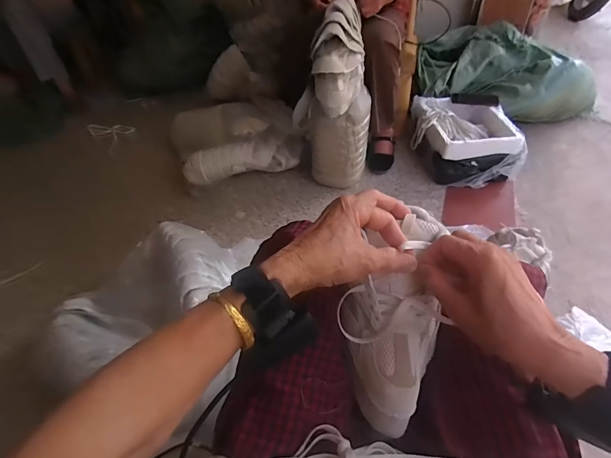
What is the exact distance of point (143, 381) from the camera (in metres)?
0.22

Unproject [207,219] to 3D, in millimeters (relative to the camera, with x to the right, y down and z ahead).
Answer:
(-329, -33, 1162)

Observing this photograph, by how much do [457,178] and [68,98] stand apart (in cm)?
203.3

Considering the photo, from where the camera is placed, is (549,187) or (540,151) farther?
(540,151)

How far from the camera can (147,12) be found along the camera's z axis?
170.0 cm

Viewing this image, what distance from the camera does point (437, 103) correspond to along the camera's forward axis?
1.30 meters

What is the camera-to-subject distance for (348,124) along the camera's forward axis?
1047 millimetres

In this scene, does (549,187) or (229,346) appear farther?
(549,187)

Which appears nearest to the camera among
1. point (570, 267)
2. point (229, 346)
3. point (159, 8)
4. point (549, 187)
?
point (229, 346)

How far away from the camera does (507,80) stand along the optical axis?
132.3 centimetres

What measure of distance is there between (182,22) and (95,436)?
197.0cm

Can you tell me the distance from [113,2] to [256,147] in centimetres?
118.6

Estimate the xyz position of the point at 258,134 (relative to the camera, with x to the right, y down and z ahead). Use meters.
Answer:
(-0.170, -0.342, 1.256)

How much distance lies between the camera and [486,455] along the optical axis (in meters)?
0.31

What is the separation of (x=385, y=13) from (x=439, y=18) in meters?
0.74

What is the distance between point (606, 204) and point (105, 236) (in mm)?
1649

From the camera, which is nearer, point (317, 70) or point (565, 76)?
point (317, 70)

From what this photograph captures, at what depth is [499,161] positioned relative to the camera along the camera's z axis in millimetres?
1140

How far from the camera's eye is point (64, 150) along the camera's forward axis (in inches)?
78.81

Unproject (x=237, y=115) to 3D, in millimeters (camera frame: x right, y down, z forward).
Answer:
(-263, -438, 1340)

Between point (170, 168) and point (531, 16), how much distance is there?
181.6cm

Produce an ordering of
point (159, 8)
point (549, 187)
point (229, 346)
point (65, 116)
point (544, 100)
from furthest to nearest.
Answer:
point (65, 116), point (159, 8), point (544, 100), point (549, 187), point (229, 346)

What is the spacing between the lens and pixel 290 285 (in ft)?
0.91
